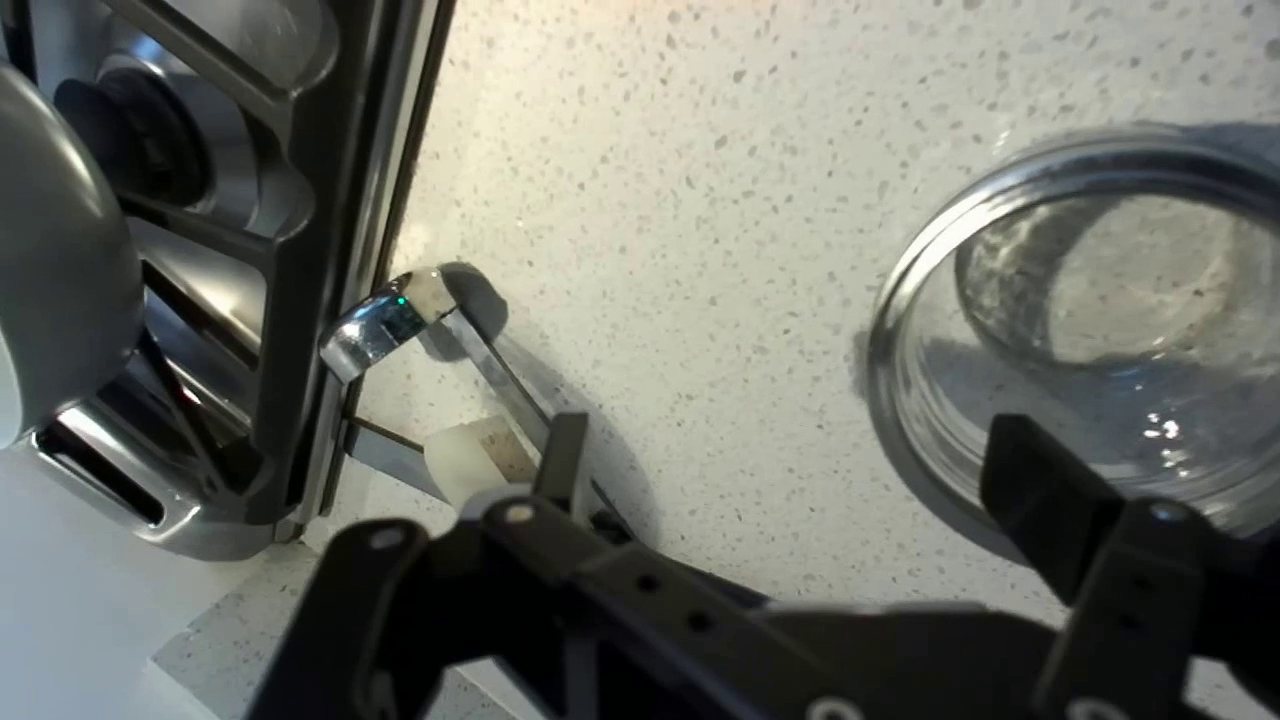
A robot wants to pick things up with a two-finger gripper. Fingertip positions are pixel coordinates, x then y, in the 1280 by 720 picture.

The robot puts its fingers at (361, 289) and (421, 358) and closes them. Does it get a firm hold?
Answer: Yes

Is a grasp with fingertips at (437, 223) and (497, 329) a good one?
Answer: No

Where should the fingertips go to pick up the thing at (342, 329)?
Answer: [[369, 266], [439, 354]]

